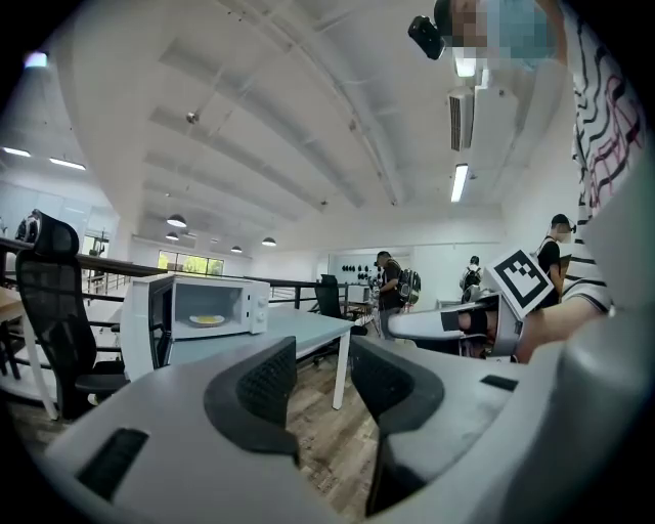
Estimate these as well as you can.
Operator: Is the microwave at pixel (206, 311) more remote from the camera than the surface at (311, 396)? True or false?
Robot: false
Operator: Is the surface at (223, 295) more remote from the camera than the surface at (325, 365)? True or false?
Robot: false
Operator: How far does the surface at (215, 143) lie from the point of view of this shot in m?
Robot: 2.38
Operator: What's the depth of the surface at (331, 295) in this frame in m?
Robot: 2.13
Operator: What is the distance between the camera and the surface at (404, 138) in m?
Robot: 2.21
Operator: Report the depth value at the surface at (232, 133). I need it in m.
Robot: 2.28
